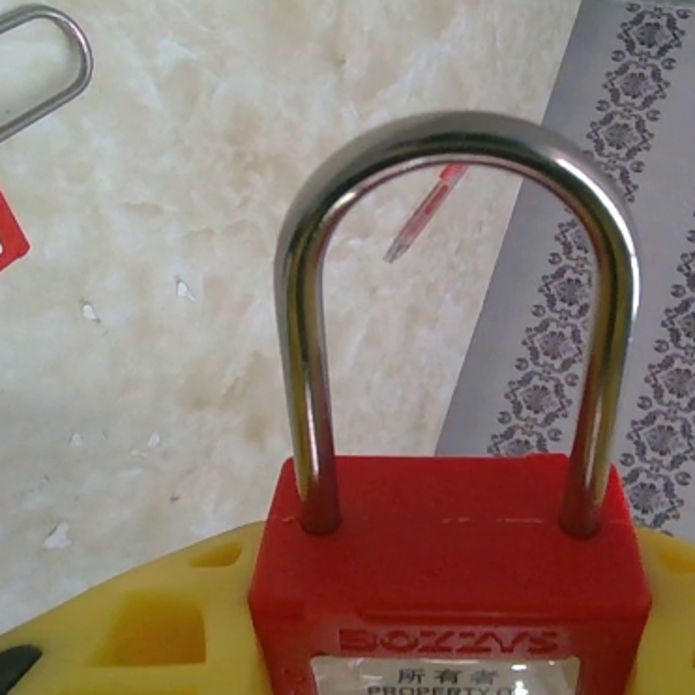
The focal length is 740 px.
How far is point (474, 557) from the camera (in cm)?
7.5
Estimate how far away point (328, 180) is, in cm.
6.3
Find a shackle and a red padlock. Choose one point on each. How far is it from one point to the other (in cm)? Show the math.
Shackle: at (433, 139), depth ≈ 6.0 cm
Red padlock: at (437, 602), depth ≈ 7.0 cm
Offset across the image ≈ 4.2 cm
Depth offset = 7.0 − 6.0 = 1.0 cm
Straight-line distance = √(offset across the image² + depth offset²) = √(4.2² + 1.0²) = 4.3 cm
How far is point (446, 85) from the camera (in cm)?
53.1
